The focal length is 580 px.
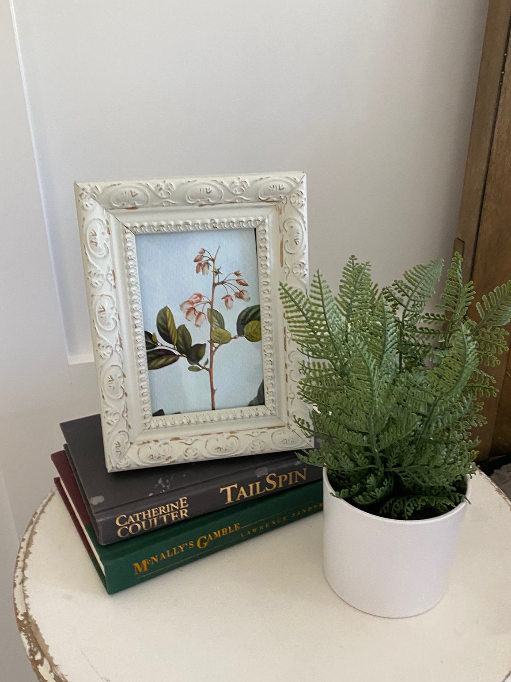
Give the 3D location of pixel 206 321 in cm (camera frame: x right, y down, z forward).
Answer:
(-5, -2, 65)

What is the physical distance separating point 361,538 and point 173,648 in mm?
212

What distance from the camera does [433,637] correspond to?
55cm

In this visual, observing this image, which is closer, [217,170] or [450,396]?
[450,396]

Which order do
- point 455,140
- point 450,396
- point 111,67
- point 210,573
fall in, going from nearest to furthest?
point 450,396, point 210,573, point 111,67, point 455,140

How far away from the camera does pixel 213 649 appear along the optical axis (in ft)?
1.80

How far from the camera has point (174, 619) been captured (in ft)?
1.90

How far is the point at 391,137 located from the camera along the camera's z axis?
0.93 meters

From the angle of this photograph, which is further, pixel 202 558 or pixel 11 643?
pixel 11 643

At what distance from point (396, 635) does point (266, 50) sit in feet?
2.51

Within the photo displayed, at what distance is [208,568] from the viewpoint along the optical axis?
0.64 m

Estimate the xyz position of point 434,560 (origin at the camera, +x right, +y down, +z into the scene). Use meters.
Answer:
(0.17, 0.21, 0.53)

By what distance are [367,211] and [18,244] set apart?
0.54 meters

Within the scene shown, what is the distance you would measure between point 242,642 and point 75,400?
0.49 m

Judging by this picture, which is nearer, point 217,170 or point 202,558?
point 202,558

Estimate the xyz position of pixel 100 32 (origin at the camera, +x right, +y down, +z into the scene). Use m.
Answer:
(-0.20, -0.40, 0.78)

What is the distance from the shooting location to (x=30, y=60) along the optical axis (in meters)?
0.77

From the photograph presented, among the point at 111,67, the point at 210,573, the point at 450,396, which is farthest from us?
the point at 111,67

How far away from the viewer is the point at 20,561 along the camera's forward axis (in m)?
0.65

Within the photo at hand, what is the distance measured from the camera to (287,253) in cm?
64

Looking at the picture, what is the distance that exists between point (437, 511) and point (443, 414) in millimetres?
104

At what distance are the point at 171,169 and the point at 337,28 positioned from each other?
0.31 metres

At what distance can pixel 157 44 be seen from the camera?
2.64ft
